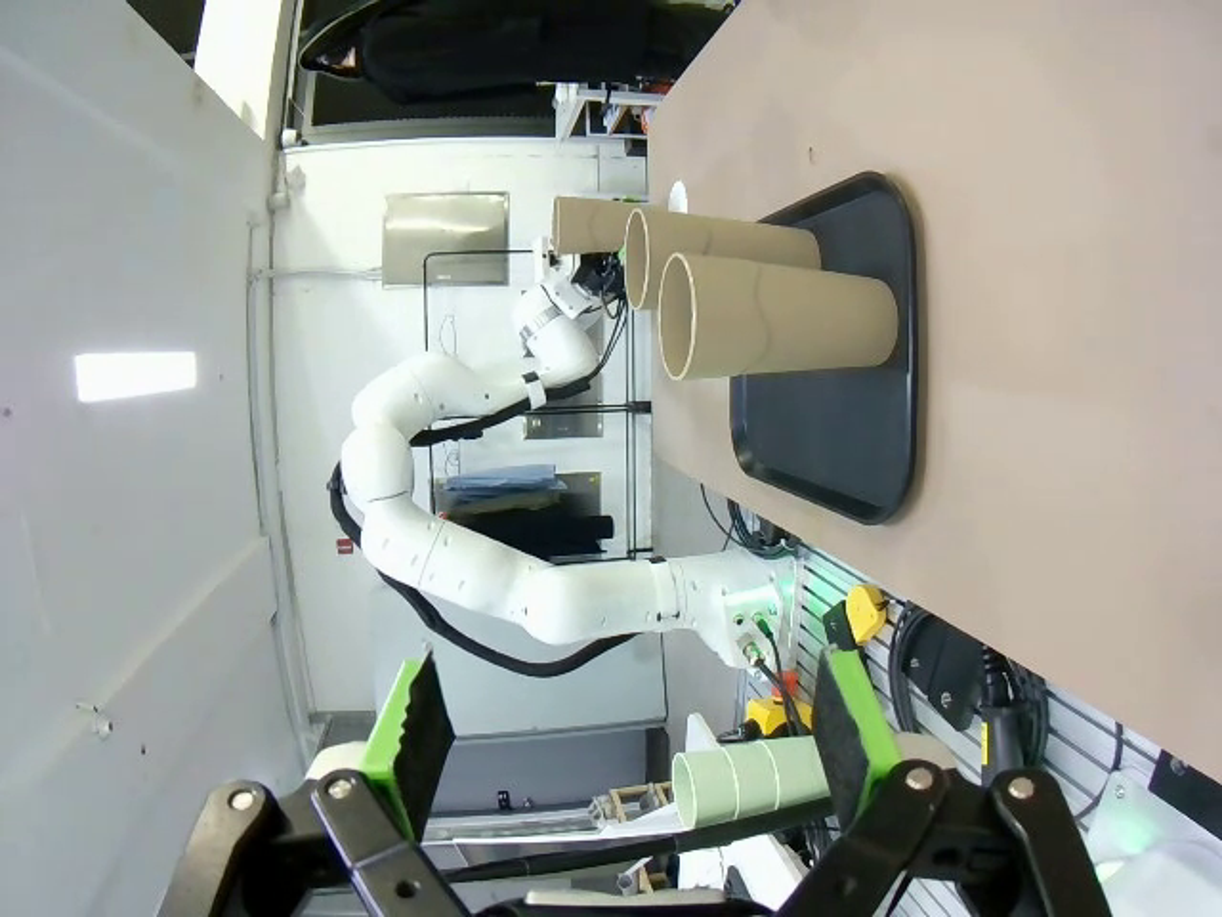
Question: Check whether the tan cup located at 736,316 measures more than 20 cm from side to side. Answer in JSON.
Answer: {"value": false}

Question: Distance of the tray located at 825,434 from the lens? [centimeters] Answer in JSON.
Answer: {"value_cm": 57.6}

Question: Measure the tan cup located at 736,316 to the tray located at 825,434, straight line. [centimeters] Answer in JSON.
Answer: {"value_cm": 19.5}

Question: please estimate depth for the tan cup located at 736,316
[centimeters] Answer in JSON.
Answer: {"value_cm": 42.5}

